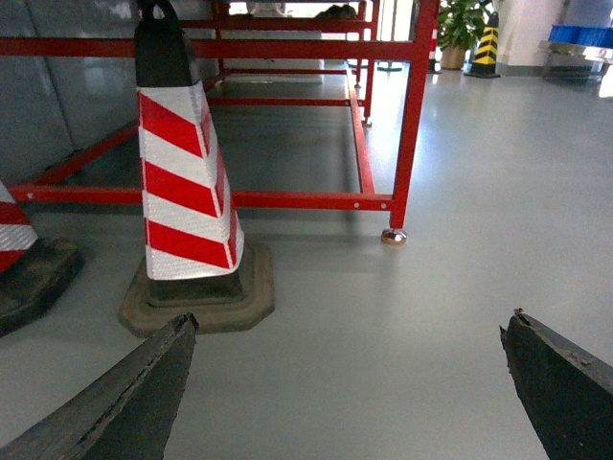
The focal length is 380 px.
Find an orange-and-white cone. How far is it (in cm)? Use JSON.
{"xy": [194, 235], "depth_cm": 82.5}
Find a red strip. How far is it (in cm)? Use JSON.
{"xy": [163, 184], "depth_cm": 77.3}
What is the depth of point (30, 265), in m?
0.974
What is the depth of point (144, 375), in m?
0.078
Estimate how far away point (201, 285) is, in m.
0.875
